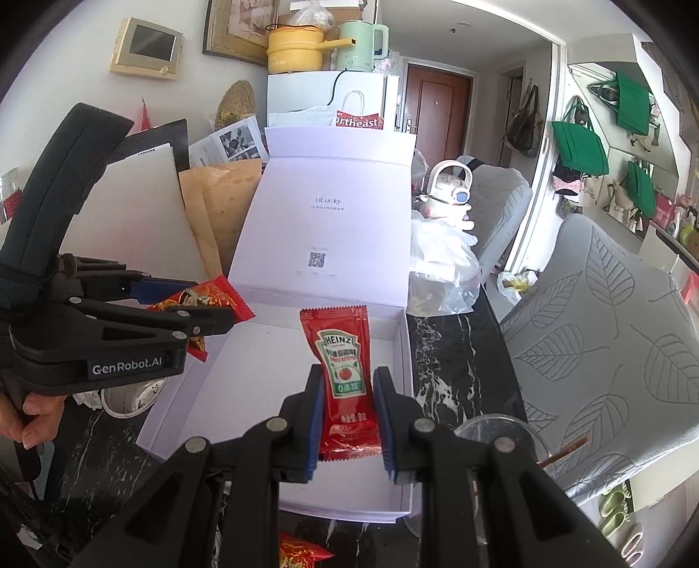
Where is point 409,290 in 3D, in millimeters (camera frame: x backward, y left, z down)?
(-338, -79, -15)

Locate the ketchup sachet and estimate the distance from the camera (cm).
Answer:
(345, 372), 11.5 cm

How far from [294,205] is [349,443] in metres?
0.320

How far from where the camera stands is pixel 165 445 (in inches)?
7.24

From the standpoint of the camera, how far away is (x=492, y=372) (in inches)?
12.09

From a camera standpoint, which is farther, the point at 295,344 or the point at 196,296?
the point at 295,344

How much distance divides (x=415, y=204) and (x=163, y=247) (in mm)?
459

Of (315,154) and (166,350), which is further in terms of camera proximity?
(315,154)

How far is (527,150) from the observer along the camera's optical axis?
145.5cm

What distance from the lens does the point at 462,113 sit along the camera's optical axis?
112.36 inches

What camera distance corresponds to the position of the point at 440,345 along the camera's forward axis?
1.123 ft

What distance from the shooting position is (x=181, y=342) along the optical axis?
0.323 ft

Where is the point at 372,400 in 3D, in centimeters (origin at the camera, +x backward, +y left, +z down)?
(-10.7, -1.1, 4.1)

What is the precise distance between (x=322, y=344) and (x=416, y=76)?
410.6cm

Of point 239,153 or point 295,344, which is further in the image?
point 239,153

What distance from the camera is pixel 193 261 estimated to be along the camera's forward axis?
34.8cm

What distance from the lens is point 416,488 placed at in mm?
157

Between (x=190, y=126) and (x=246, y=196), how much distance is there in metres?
0.506
